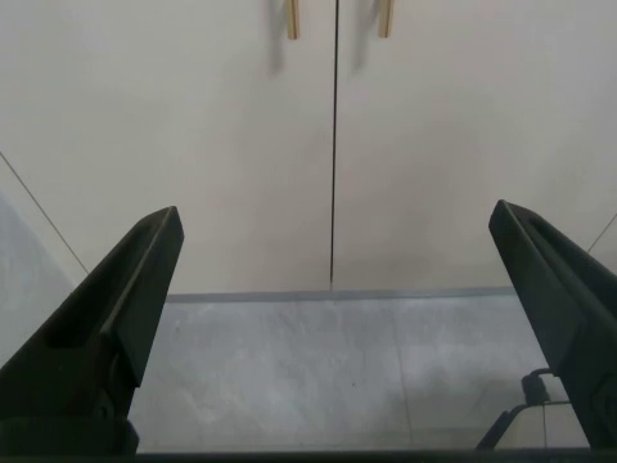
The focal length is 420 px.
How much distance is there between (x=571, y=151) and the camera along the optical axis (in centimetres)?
46.9

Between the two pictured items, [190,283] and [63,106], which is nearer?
[63,106]

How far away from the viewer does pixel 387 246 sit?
58.5 centimetres

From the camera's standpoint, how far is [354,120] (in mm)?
431

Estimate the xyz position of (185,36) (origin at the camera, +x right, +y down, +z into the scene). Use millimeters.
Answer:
(-107, -170, 366)

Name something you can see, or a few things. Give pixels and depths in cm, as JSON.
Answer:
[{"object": "cabinet doors", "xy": [334, 129], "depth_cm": 44.0}]

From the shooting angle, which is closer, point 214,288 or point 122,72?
point 122,72

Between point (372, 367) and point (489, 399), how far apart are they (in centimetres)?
18.7

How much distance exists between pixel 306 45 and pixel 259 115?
85 mm

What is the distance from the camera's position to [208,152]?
1.506 ft

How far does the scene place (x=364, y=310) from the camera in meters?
0.756

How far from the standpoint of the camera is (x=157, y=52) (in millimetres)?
376

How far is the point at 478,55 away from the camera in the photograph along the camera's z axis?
1.256ft

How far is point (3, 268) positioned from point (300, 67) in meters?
0.456

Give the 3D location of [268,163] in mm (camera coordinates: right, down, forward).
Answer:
(-45, -76, 472)

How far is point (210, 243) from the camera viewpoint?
57.2cm

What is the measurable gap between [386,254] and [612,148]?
292 mm

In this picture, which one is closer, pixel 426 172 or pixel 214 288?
pixel 426 172
